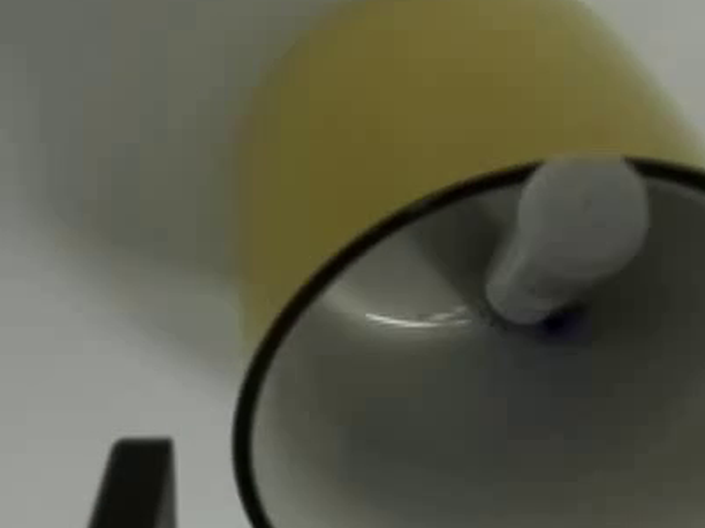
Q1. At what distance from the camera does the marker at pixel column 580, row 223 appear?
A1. From where the picture was taken, the marker at pixel column 580, row 223 is about 15.1 centimetres away.

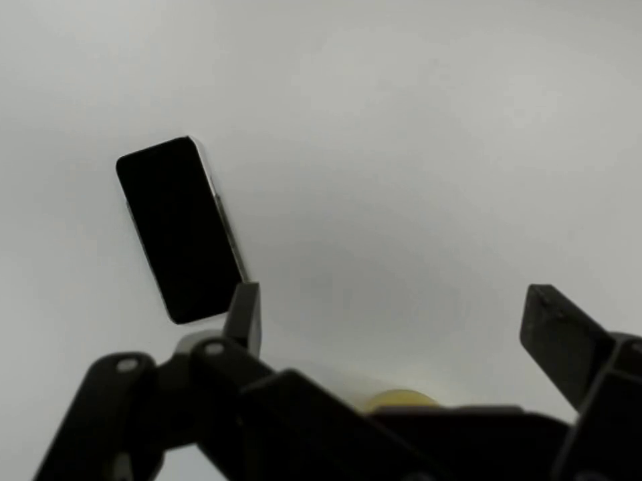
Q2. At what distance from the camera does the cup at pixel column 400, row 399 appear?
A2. From where the picture was taken, the cup at pixel column 400, row 399 is about 41.0 centimetres away.

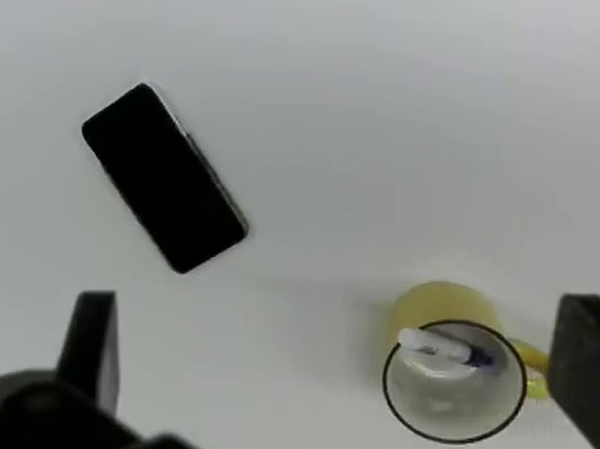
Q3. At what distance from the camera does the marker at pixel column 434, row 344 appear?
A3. From where the picture was taken, the marker at pixel column 434, row 344 is about 57.9 centimetres away.

